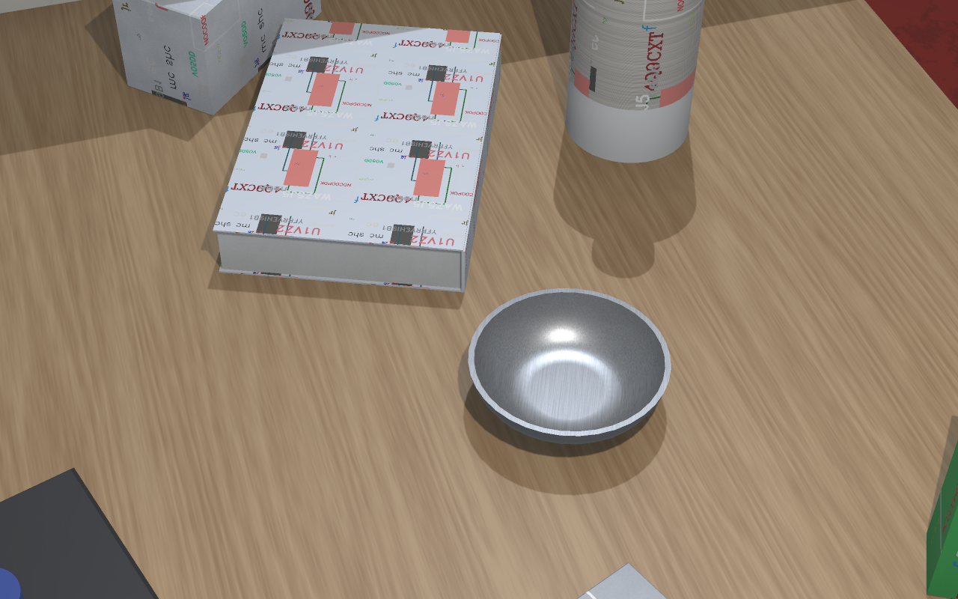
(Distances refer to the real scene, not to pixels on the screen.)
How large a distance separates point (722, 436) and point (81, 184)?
40.8cm

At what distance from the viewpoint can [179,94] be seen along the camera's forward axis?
99.6cm

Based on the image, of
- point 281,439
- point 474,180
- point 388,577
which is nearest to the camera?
point 388,577

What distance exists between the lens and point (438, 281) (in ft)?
2.898

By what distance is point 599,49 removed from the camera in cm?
91.6

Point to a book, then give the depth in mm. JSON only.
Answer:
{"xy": [364, 156], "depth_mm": 917}

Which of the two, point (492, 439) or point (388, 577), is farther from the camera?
point (492, 439)

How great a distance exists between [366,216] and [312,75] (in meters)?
0.134

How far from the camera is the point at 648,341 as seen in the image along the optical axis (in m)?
0.829

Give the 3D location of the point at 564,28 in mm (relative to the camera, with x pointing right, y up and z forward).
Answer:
(57, 180, 1064)

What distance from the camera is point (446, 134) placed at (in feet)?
3.059

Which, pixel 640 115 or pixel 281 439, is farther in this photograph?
pixel 640 115

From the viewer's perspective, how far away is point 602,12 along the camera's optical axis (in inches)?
35.35

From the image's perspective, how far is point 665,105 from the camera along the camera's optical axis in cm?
94.0

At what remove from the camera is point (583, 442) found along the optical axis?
2.563ft

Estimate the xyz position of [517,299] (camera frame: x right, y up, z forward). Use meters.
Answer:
(0.020, 0.000, 0.840)

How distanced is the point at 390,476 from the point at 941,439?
0.918 feet

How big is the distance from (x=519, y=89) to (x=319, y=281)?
21.1 cm
